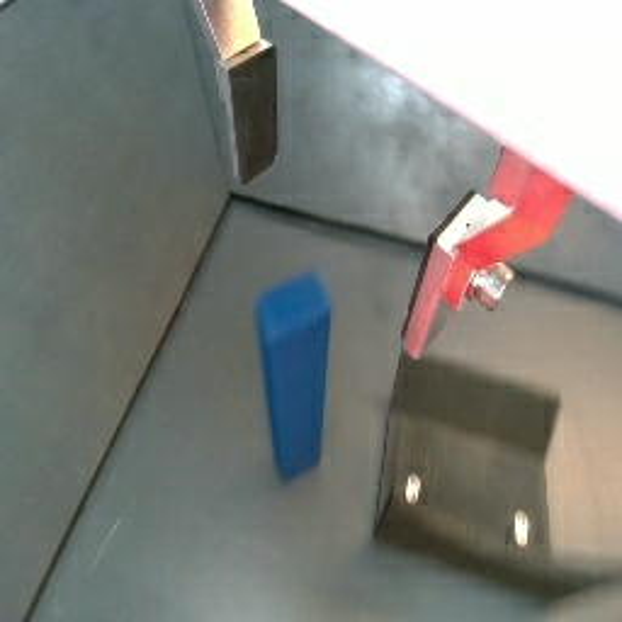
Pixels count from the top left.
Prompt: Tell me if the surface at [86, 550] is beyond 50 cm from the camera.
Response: no

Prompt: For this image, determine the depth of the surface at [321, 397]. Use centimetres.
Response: 22.5 cm

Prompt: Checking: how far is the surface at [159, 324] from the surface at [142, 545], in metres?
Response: 0.139 m

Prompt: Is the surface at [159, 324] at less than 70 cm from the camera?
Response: yes

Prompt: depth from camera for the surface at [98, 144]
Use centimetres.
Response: 32.3 cm

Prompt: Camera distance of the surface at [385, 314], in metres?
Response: 0.362 m

